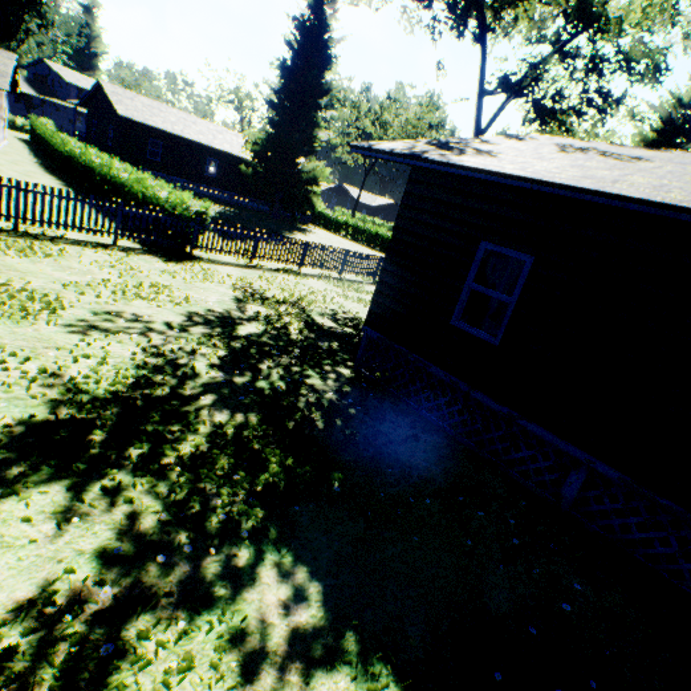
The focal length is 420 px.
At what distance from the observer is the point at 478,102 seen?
21384 mm

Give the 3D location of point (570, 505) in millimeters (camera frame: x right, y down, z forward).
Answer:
(3579, 2536, 6526)

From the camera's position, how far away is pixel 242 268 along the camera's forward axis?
16.4m

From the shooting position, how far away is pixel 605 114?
1727 centimetres

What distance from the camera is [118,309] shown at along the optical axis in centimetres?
921

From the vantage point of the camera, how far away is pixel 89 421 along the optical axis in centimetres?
545

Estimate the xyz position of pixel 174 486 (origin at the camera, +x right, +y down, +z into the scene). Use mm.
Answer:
(-1899, 1571, 4870)

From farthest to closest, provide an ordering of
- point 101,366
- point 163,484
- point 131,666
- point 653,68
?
point 653,68
point 101,366
point 163,484
point 131,666

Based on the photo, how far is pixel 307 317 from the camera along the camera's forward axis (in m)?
12.7

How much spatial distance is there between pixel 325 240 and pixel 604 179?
31.8 meters

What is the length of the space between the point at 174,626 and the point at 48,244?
465 inches

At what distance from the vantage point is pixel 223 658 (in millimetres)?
3311

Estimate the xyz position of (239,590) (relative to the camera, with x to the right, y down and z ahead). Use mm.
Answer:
(-940, 2199, 3871)

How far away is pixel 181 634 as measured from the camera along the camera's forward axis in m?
3.35

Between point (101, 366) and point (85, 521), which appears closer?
point (85, 521)

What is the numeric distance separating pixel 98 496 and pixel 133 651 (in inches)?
67.8

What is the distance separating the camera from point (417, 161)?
22.7 feet

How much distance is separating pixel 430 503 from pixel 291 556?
2.26 meters

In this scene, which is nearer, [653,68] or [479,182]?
[479,182]

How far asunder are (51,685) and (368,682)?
2.21m

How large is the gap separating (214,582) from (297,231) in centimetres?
3498

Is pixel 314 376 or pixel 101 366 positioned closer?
pixel 101 366

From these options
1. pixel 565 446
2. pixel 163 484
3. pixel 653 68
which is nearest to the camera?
pixel 163 484
